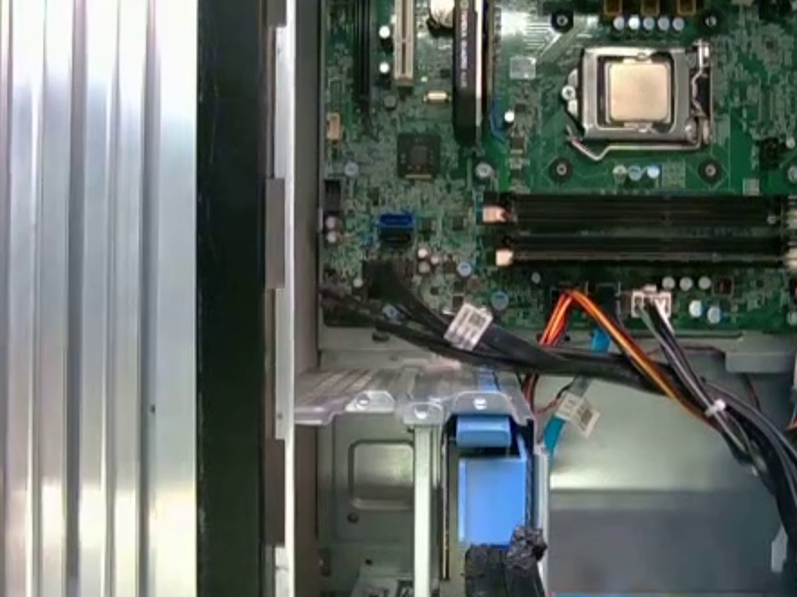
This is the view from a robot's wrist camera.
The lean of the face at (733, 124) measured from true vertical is 89°.
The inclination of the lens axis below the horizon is 84°.
